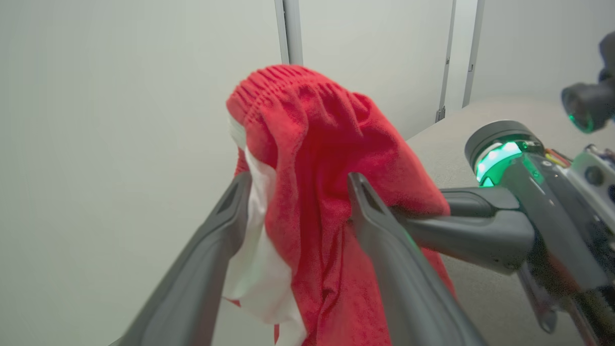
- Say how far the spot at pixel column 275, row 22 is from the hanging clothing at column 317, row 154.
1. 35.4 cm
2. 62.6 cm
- 2.
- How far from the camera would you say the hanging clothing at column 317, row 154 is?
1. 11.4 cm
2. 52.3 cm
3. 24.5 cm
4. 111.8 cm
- 1.
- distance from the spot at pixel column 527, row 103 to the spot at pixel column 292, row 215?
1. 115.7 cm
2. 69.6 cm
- 1.
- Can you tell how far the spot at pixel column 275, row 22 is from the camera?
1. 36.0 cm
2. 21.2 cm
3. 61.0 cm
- 3.
